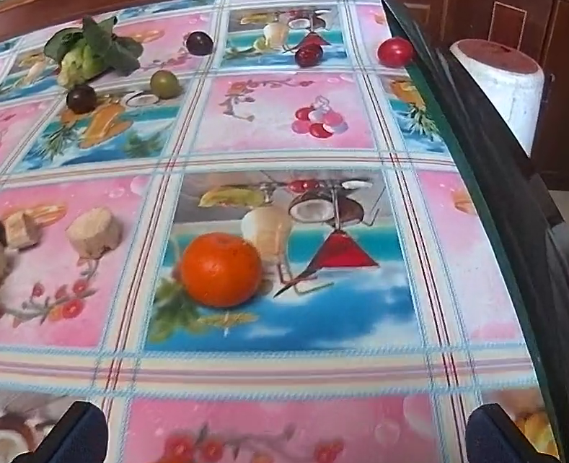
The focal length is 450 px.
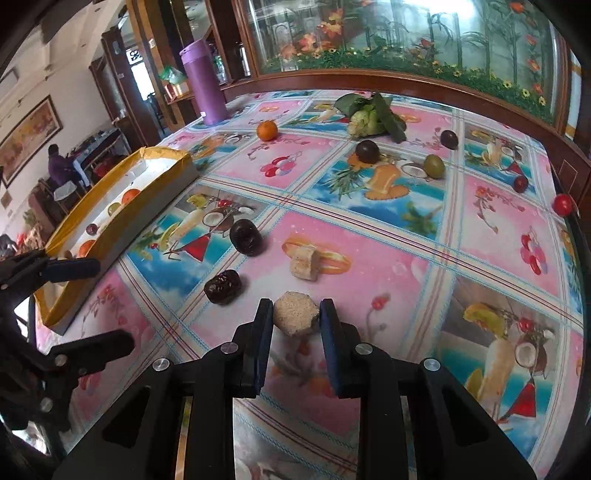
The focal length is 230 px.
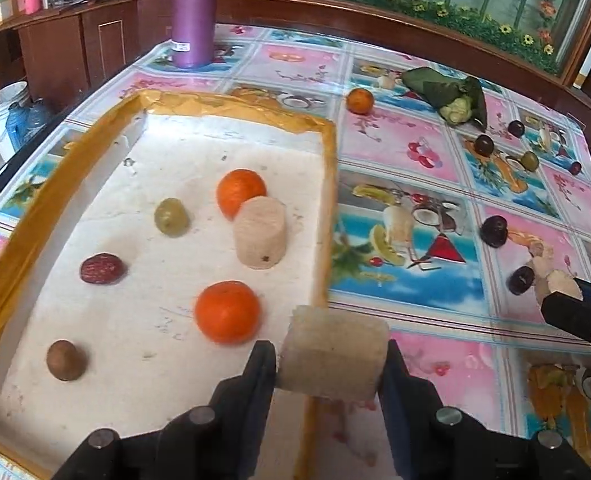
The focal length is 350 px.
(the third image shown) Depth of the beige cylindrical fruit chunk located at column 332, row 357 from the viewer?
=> around 10.4 cm
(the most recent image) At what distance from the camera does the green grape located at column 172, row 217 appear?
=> around 21.7 cm
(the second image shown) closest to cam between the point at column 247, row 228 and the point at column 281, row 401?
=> the point at column 281, row 401
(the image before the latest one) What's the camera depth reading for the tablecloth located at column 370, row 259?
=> around 15.1 cm
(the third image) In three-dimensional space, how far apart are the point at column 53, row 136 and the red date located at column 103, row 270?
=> around 21.6 cm
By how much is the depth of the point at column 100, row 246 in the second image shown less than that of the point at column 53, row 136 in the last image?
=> 11.3 cm
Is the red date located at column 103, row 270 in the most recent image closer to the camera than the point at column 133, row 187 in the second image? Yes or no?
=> yes
